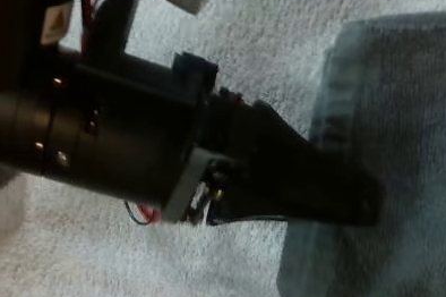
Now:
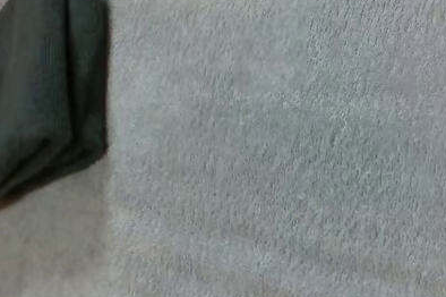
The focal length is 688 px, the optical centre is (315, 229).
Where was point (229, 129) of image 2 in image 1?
hidden
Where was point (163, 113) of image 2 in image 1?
hidden
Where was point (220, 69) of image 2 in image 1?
hidden
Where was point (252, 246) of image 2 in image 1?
[180, 257]
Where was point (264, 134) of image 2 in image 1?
hidden
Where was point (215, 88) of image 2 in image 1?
hidden
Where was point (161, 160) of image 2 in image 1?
hidden
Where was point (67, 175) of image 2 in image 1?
out of view
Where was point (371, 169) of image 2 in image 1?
hidden
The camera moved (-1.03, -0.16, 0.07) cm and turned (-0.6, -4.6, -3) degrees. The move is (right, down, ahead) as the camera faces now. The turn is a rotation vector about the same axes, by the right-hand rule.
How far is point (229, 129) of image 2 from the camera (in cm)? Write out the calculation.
Same point in image 1: hidden, so can't triangulate
Depth by eye: about 43.4 cm
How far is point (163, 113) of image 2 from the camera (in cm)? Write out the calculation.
Same point in image 1: hidden, so can't triangulate
Depth by eye: about 46.9 cm
